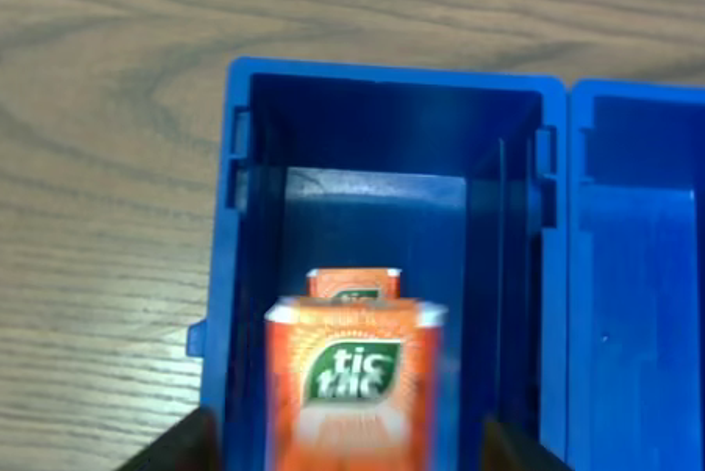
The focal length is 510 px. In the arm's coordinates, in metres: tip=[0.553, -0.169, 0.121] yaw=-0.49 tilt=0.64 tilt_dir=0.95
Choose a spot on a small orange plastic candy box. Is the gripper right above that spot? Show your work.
Small orange plastic candy box: pixel (354, 402)
Where the gripper would land: (337, 428)
Gap right in the picture ~ 0.004 m
Gap up in the picture ~ 0.005 m
Picture right, in the arm's axes = (cos(yaw), sin(yaw)) = (cos(-0.49), sin(-0.49)) = (0.882, -0.471)
Picture up, in the arm's axes = (-sin(yaw), cos(yaw)) = (0.471, 0.882)
Move = gap right * picture right + gap up * picture up = 0.004 * (0.882, -0.471) + 0.005 * (0.471, 0.882) = (0.006, 0.003) m
New position = tip + move = (0.553, -0.169) + (0.006, 0.003) = (0.559, -0.166) m
Length of the move = sqrt(0.006**2 + 0.003**2) = 0.007 m
Lined up (within 0.02 m)? 0.007 < 0.02, so yes
